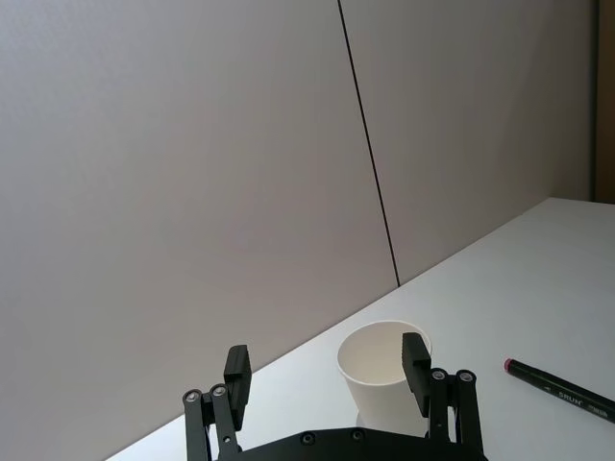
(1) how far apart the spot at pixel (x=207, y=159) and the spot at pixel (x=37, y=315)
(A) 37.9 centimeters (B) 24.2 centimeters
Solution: B
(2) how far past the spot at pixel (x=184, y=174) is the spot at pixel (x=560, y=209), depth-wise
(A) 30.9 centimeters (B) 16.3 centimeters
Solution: A
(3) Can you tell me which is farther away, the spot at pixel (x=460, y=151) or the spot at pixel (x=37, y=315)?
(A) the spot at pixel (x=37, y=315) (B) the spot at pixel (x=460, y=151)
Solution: B
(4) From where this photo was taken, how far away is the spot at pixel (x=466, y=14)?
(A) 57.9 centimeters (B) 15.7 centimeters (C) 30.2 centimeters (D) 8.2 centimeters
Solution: A
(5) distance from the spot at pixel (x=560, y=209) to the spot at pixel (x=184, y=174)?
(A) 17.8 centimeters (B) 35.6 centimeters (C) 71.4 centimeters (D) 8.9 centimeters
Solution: C
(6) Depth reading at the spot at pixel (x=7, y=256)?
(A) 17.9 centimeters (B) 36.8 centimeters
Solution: B
